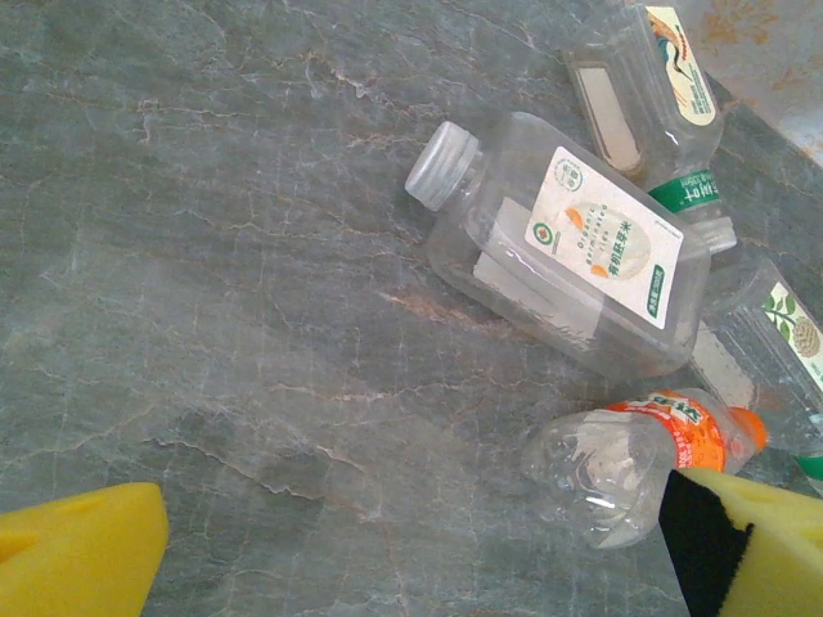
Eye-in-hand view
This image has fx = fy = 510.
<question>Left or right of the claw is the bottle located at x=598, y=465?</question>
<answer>right</answer>
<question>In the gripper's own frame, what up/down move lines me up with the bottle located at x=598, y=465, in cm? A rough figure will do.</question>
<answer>8 down</answer>
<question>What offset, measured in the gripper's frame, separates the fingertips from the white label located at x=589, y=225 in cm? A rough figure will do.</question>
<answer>9 right, 0 up, 17 forward</answer>
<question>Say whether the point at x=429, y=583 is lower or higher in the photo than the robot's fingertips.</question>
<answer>lower</answer>
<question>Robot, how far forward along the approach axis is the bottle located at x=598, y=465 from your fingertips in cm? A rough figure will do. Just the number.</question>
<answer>9</answer>
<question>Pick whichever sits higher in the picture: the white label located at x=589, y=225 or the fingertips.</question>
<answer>the white label located at x=589, y=225</answer>
